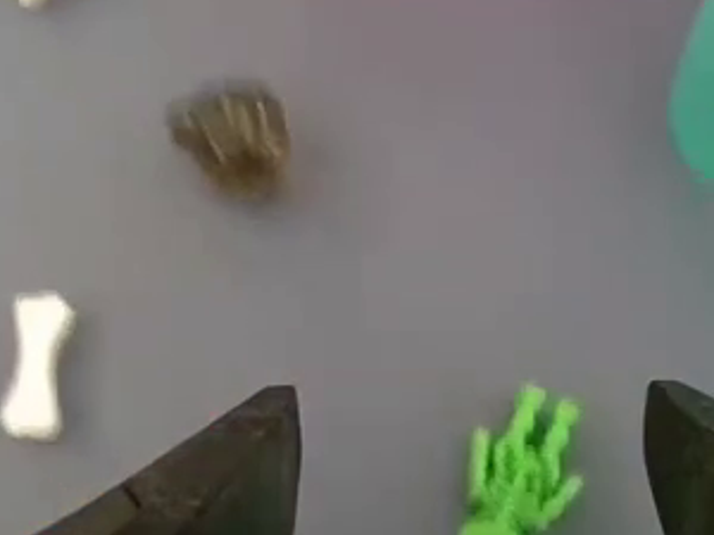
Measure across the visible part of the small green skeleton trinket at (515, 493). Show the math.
True size ≈ 1.6 cm
Endpoints: (471, 486), (569, 503)
Apparent size = √((569 − 471)² + (503 − 486)²) = 99 px
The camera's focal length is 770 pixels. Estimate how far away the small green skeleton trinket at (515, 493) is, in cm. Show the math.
Distance = focal length × true size ÷ apparent size = 770 × 1.6 ÷ 99 = 12.4 cm
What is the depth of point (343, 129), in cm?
15.9
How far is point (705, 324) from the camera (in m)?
0.146
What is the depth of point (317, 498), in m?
0.133
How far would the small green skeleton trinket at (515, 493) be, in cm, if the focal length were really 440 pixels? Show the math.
Distance = focal length × true size ÷ apparent size = 440 × 1.6 ÷ 99 = 7.1 cm
